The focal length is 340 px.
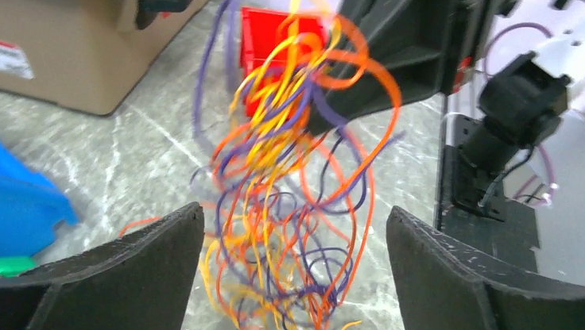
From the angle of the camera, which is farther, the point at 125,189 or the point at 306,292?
the point at 125,189

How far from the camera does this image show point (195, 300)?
291mm

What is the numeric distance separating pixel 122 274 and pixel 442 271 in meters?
0.080

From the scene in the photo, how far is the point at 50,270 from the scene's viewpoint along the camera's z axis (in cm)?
7.9

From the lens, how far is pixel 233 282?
1.003ft

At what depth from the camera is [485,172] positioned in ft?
1.466

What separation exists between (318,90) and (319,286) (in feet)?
0.687

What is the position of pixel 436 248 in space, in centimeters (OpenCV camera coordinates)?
(4.0, 2.3, 9.3)

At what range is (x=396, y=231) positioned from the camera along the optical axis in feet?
0.427

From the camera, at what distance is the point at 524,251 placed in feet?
1.250

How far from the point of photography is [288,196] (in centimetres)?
37.9

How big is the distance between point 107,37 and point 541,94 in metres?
0.456

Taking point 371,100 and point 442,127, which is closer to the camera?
point 371,100

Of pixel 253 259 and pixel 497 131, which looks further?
pixel 497 131

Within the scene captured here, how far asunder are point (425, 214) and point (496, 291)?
0.361 m

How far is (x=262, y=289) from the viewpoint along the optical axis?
0.305m

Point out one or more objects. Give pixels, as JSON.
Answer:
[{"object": "dangling cables", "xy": [291, 217]}]

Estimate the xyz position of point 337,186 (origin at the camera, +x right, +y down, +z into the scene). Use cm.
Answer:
(5.4, 2.5, 40.5)
